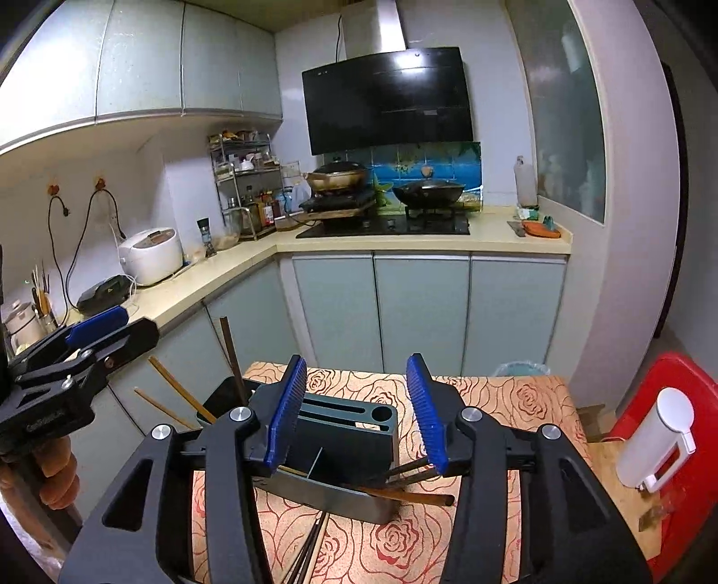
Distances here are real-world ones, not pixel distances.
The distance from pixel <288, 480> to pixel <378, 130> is 1.40 metres.
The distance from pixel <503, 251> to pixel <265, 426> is 0.98 metres.
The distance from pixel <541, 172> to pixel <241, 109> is 1.53 metres.
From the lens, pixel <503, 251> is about 0.86 metres away.
